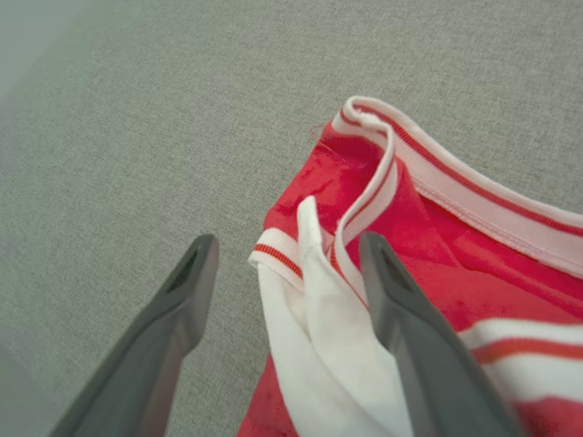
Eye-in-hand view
**Which is the more faraway one, point (274, 105) or point (515, 210)?**
point (274, 105)

**how far away is point (116, 27) from the camera in this shot
I need it in cm. No need to be exact.**
35

**If you measured from the camera, would point (114, 233) or point (43, 180) be closer?**
point (114, 233)

